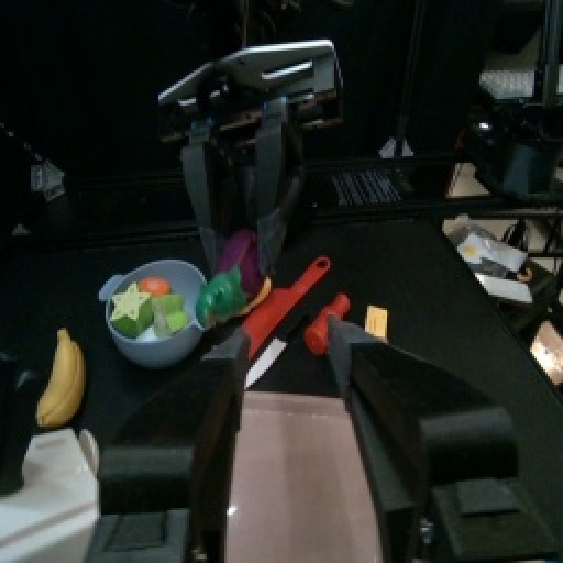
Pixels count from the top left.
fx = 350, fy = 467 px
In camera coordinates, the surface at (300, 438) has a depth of 0.372 m.
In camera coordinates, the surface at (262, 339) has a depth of 0.455 m.
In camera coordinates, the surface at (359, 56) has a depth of 0.720 m.
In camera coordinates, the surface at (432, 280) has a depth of 0.547 m.
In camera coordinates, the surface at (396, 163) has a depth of 0.796 m.
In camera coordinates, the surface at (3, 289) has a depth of 0.528 m.
